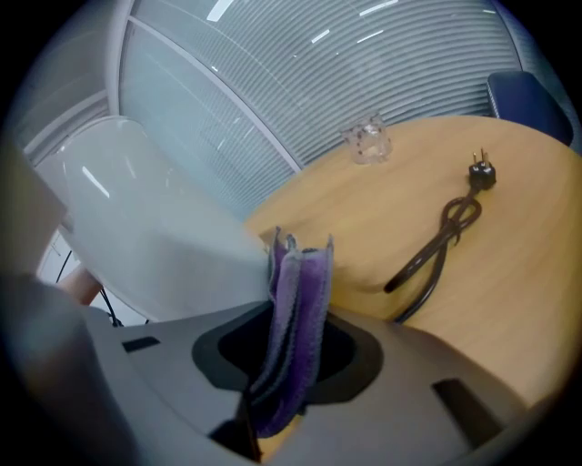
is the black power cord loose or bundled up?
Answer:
The black cord is bundled up, with a loop tied near the plug.
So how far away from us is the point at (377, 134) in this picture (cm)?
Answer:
19 cm
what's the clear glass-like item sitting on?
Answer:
a light wood tabletop
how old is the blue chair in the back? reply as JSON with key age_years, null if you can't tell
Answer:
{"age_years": null}
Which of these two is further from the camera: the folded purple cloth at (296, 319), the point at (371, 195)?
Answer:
the point at (371, 195)
